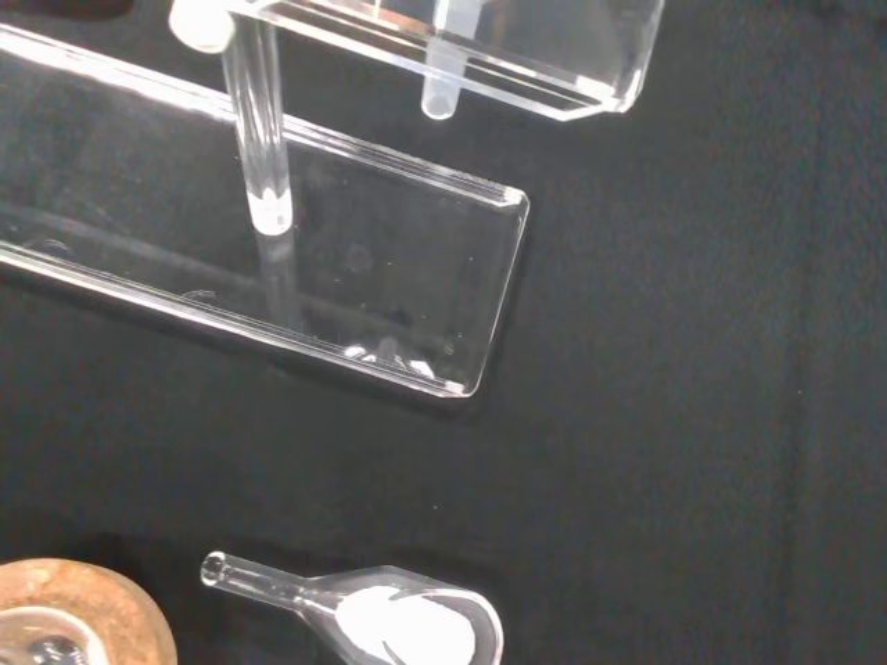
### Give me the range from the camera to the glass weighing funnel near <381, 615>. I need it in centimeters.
Around 29.0 cm.

